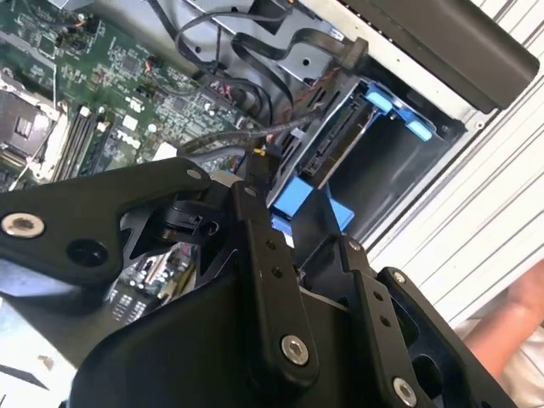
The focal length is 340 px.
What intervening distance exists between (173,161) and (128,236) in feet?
0.096

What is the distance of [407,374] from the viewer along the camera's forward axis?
2.80 inches

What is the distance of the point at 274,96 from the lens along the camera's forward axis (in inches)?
13.40

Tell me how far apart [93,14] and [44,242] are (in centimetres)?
32.8

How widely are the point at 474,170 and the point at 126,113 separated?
386mm

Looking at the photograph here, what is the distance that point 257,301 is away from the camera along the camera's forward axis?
7.1cm

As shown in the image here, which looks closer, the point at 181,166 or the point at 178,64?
the point at 181,166

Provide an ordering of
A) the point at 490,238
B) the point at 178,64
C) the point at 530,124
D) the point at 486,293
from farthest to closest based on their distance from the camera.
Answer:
the point at 486,293 > the point at 490,238 > the point at 530,124 > the point at 178,64

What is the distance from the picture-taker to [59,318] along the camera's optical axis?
0.063 meters

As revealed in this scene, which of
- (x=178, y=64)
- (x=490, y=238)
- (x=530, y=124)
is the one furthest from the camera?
(x=490, y=238)

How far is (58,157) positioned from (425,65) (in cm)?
36.1

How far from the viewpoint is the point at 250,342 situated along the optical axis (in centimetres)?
6.6

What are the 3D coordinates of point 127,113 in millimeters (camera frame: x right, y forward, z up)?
(-148, 345, 93)

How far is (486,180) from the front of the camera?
0.382 meters

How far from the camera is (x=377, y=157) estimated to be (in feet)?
0.950

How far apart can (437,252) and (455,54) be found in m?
0.310

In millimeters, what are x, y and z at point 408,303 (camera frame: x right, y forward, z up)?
(44, 107, -32)

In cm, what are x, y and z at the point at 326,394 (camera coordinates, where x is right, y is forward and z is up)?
(1.1, 6.6, -3.8)

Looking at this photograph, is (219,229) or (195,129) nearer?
(219,229)

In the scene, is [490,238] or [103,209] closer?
[103,209]

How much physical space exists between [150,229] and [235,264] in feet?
0.102

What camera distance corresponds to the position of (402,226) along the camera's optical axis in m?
0.413

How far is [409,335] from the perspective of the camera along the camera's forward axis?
10.2 centimetres
